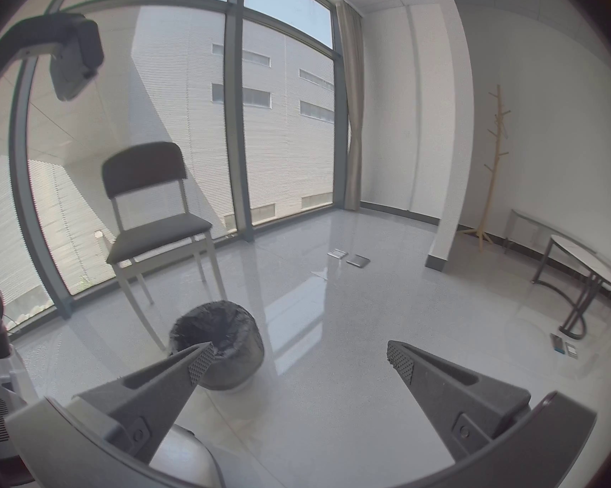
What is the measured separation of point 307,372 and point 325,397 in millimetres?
108

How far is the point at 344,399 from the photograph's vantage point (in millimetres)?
477

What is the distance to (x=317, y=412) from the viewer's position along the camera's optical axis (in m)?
0.442

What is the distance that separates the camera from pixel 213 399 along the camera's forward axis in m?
0.448

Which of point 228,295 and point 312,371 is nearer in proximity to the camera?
point 312,371

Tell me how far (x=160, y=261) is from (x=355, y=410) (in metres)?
0.808

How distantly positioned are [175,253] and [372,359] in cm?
81.7

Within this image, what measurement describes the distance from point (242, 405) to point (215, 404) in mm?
94

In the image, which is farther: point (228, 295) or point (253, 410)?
point (228, 295)

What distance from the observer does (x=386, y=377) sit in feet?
1.752

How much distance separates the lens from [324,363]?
593 millimetres

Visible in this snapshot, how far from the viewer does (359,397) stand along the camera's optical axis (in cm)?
48.0

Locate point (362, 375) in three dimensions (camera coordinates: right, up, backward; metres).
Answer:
(0.210, -0.465, -0.550)

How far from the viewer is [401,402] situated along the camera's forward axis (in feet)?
1.469

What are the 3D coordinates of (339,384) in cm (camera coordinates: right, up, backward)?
(12.3, -48.1, -52.4)

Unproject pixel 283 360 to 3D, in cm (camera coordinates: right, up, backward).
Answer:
(-8.1, -43.1, -60.4)

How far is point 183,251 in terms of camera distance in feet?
1.869

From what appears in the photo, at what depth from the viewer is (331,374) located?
1.828 feet

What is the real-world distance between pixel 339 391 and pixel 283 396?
0.624 ft

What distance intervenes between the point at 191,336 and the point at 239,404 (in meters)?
0.276
